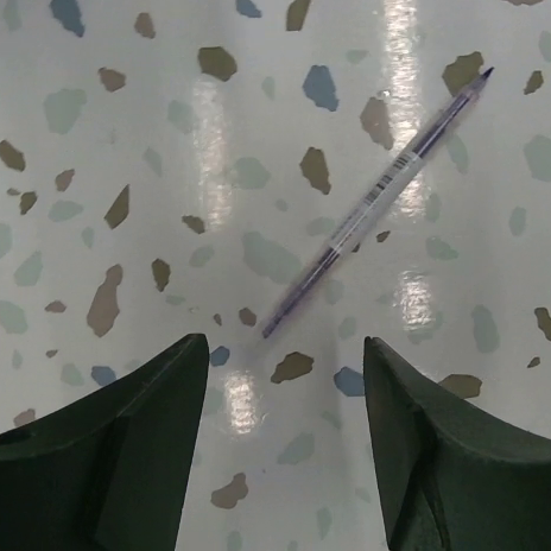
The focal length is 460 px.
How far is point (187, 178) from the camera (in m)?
0.187
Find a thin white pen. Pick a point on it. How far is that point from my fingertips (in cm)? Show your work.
Where the fingertips would meet: pixel (284, 346), depth: about 14.8 cm
Thin white pen: pixel (375, 203), depth: about 18.8 cm
Ahead = object depth - fingertip depth = 18.8 - 14.8 = 4.0 cm
Right of the fingertips: about 3.5 cm
Down from the fingertips: about -5.1 cm
Straight-line distance = sqrt(ahead^2 + right^2 + down^2) = sqrt(4.0^2 + 3.5^2 + (-5.1)^2) = 7.4 cm
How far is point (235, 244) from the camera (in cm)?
19.0
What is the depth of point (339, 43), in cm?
18.2
